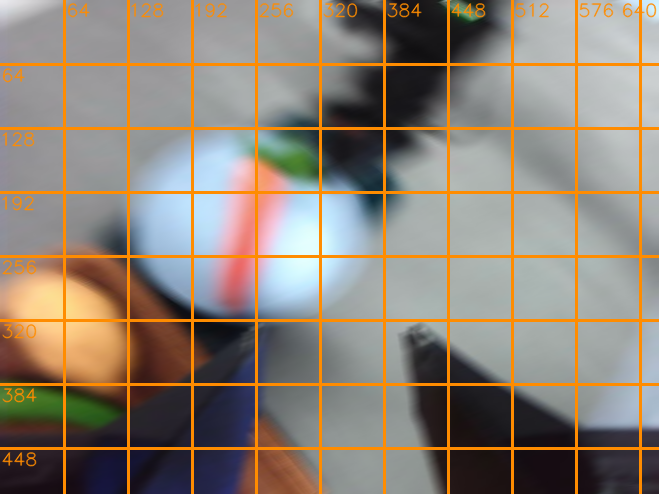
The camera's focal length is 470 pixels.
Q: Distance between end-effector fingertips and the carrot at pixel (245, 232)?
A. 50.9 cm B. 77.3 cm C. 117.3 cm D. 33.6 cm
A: D.
